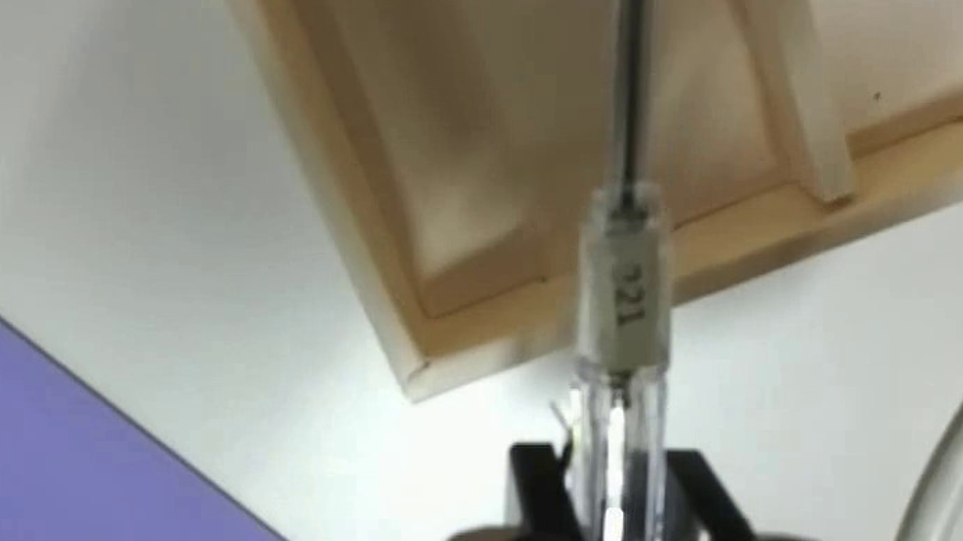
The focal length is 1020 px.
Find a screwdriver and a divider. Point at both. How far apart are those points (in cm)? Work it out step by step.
Screwdriver: at (626, 293), depth ~ 15.8 cm
Divider: at (790, 79), depth ~ 19.1 cm
Offset in the image plane ~ 5.7 cm
Depth offset = 19.1 - 15.8 = 3.3 cm
Straight-line distance = sqrt(offset in the image plane**2 + depth offset**2) = sqrt(5.7**2 + 3.3**2) = 6.6 cm
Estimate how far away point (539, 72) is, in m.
0.201
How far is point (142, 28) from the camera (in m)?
0.203
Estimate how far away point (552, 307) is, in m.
0.204
